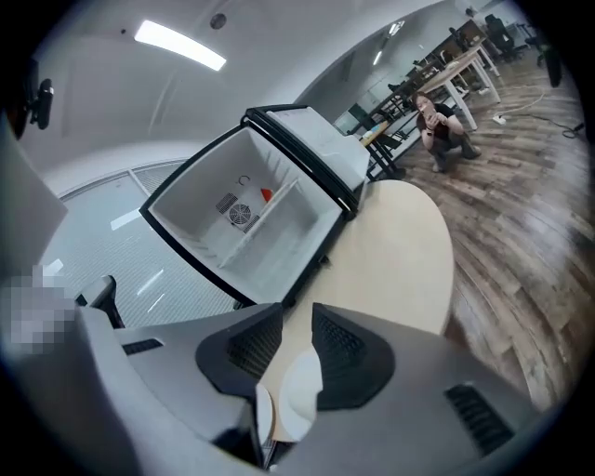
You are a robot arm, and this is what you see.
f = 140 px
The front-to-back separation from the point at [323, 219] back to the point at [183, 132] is 45.3 inches.
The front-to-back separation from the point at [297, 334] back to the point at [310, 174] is 5.5 inches.
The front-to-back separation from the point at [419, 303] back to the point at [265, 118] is 7.9 inches.
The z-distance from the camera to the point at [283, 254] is 22.7 inches.
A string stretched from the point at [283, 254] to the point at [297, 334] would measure 13.1 inches.
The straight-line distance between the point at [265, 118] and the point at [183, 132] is 105.5 inches.
